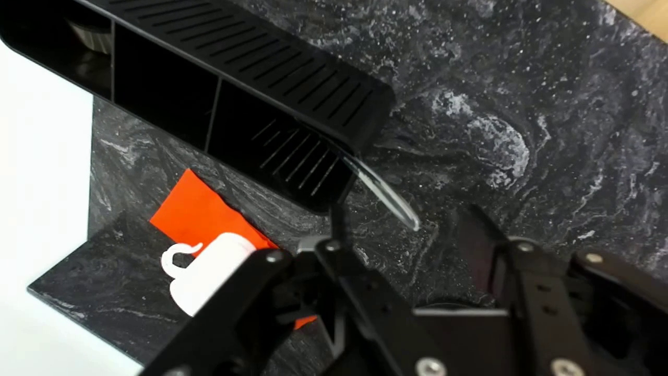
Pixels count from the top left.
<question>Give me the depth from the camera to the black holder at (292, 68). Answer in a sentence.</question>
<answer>Relative to the camera, the black holder at (292, 68) sits at a depth of 10.4 in.</answer>
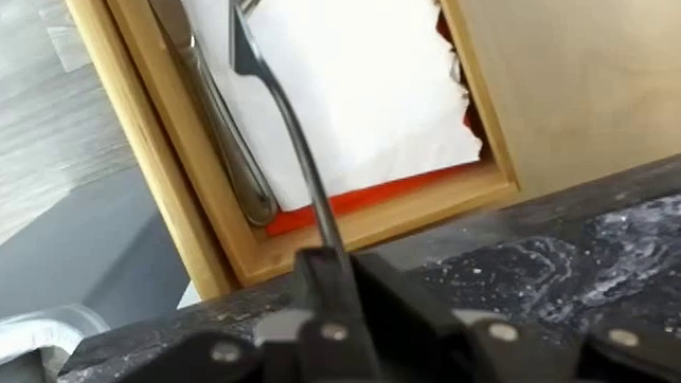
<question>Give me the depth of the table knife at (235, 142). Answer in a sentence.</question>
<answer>Relative to the camera, the table knife at (235, 142) sits at a depth of 17.7 in.</answer>
